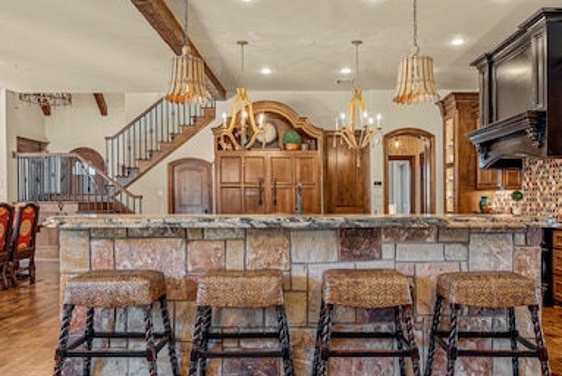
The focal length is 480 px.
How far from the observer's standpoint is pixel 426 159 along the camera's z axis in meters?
8.51

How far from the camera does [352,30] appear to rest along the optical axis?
5.36 m

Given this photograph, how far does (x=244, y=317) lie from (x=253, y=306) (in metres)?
0.44

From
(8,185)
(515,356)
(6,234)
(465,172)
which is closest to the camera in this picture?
(515,356)

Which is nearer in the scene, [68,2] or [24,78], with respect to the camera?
[68,2]

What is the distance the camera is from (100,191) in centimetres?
936

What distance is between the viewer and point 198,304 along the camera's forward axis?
2419 millimetres

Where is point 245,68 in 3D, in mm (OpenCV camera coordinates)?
(-493, -1743, 7062)

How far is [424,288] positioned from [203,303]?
4.20ft

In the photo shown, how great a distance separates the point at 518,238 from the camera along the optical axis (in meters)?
2.70

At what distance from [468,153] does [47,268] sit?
689 centimetres

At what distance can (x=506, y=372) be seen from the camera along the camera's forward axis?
2.69 meters

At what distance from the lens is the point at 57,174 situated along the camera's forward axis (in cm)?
942

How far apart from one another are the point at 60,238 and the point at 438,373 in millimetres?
2367

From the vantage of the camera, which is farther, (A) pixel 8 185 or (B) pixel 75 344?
(A) pixel 8 185

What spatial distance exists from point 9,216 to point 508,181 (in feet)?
21.4

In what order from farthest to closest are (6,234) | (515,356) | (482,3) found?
1. (6,234)
2. (482,3)
3. (515,356)

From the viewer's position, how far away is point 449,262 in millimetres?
2723

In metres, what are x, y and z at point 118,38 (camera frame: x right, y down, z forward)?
(-1.92, -1.77, 5.88)

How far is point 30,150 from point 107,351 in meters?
10.2

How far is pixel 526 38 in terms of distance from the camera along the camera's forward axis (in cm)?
502

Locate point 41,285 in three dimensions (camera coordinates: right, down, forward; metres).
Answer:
(-3.02, 1.25, 6.24)

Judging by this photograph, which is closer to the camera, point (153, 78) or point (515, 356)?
point (515, 356)
